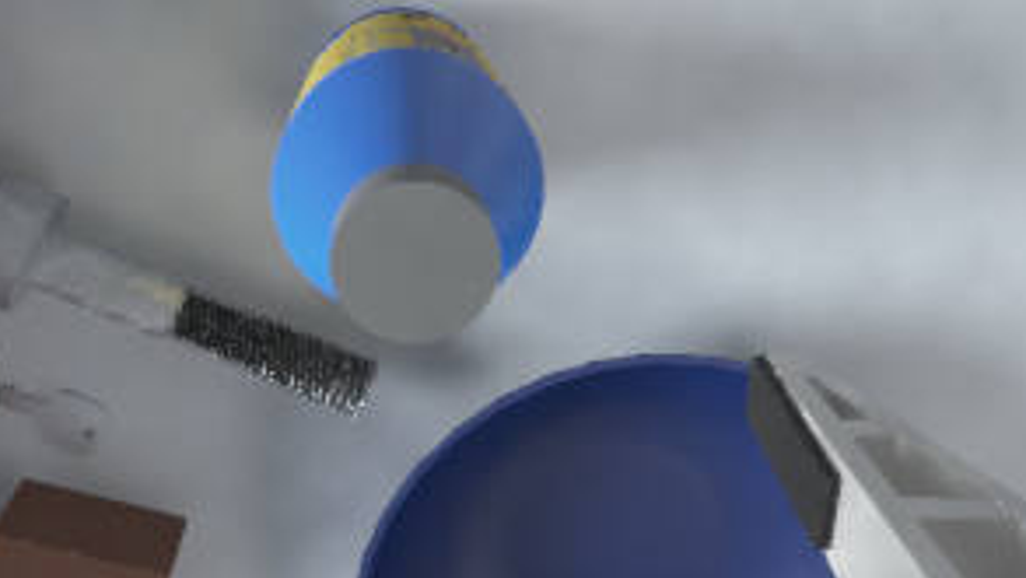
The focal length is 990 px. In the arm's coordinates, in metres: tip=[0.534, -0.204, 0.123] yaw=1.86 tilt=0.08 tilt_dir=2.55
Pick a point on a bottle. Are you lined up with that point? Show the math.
Bottle: at (407, 215)
Spot straight below the gripper: (373, 292)
Offset right in the image ~ 0.005 m
Offset up in the image ~ 0.014 m
Image right, in the arm's axes = (cos(yaw), sin(yaw)) = (cos(1.86), sin(1.86)) = (-0.285, 0.958)
Image up, in the arm's axes = (-sin(yaw), cos(yaw)) = (-0.958, -0.285)
Move = offset right * image right + offset up * image up = 0.005 * (-0.285, 0.958) + 0.014 * (-0.958, -0.285) = (-0.015, 0.001) m
Target = tip + move = (0.534, -0.204) + (-0.015, 0.001) = (0.519, -0.203) m
Length of the move = sqrt((-0.015)**2 + 0.001**2) = 0.015 m
Lined up (within 0.02 m)? 0.015 < 0.02, so yes
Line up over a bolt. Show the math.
Bolt: at (134, 296)
Spot straight below the gripper: (373, 292)
Offset right in the image ~ -0.073 m
Offset up in the image ~ -0.048 m
Image right, in the arm's axes = (cos(yaw), sin(yaw)) = (cos(1.86), sin(1.86)) = (-0.285, 0.958)
Image up, in the arm's axes = (-sin(yaw), cos(yaw)) = (-0.958, -0.285)
Move = offset right * image right + offset up * image up = -0.073 * (-0.285, 0.958) + (-0.048) * (-0.958, -0.285) = (0.067, -0.056) m
Target = tip + move = (0.534, -0.204) + (0.067, -0.056) = (0.601, -0.260) m
Length of the move = sqrt(0.067**2 + (-0.056)**2) = 0.087 m
Lined up already (within 0.02 m)? 0.087 >= 0.02, so no
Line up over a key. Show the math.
Key: at (61, 418)
Spot straight below the gripper: (373, 292)
Offset right in the image ~ -0.107 m
Offset up in the image ~ -0.103 m
Image right, in the arm's axes = (cos(yaw), sin(yaw)) = (cos(1.86), sin(1.86)) = (-0.285, 0.958)
Image up, in the arm's axes = (-sin(yaw), cos(yaw)) = (-0.958, -0.285)
Move = offset right * image right + offset up * image up = -0.107 * (-0.285, 0.958) + (-0.103) * (-0.958, -0.285) = (0.129, -0.073) m
Target = tip + move = (0.534, -0.204) + (0.129, -0.073) = (0.663, -0.277) m
Length of the move = sqrt(0.129**2 + (-0.073)**2) = 0.148 m
Lined up already (within 0.02 m)? 0.148 >= 0.02, so no
